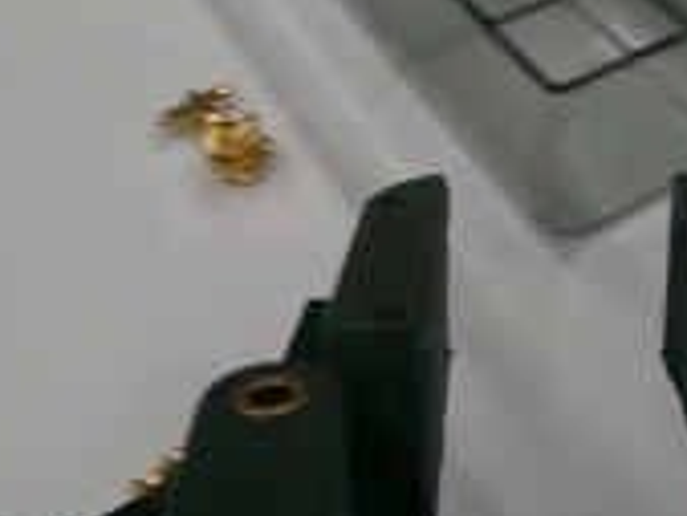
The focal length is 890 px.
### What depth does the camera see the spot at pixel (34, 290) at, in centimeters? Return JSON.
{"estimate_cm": 17.4}

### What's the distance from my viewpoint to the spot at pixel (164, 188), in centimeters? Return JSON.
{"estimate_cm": 18.5}

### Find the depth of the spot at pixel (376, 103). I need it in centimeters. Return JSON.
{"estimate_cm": 19.3}

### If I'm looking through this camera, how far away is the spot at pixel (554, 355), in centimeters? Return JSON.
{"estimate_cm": 15.4}

